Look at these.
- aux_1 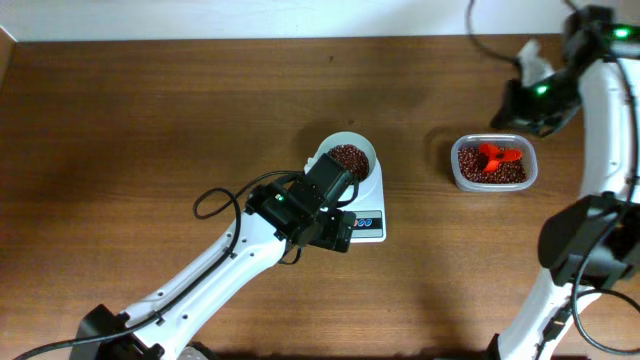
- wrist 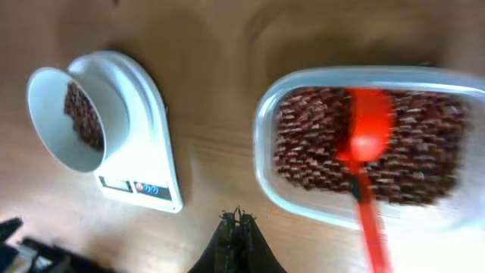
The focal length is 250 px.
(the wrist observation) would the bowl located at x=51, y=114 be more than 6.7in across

nope

